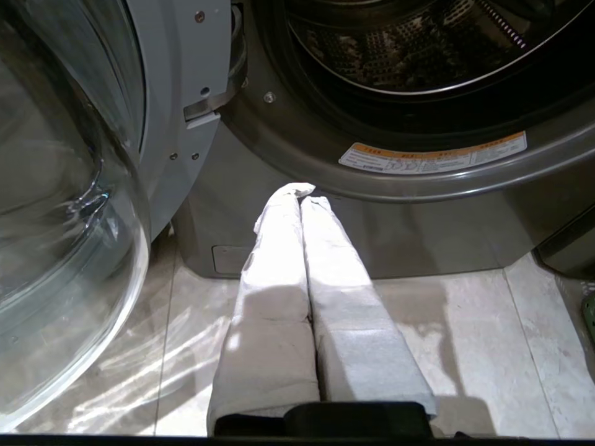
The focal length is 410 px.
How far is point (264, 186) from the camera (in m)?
0.525
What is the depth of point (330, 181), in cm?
53.2
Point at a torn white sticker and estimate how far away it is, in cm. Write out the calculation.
Position in the image: (364, 157)
Edges: (339, 161), (524, 149)
Size in pixels = √((524 - 339)² + (161 - 149)²) = 185 px
Physical size ≈ 24.7 cm
Depth = focal length · physical size / size in pixels = 410 · 24.7 / 185 = 54.7 cm
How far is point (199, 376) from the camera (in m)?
0.704
